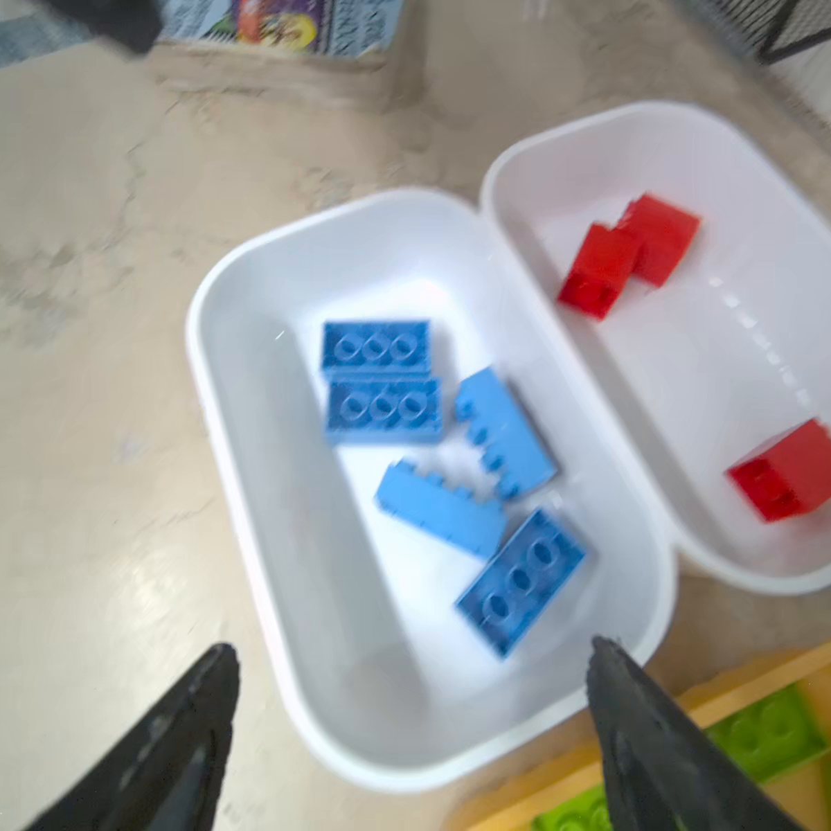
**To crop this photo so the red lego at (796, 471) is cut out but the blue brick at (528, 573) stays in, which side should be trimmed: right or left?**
right

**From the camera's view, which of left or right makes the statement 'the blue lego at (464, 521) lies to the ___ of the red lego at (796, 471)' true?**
left

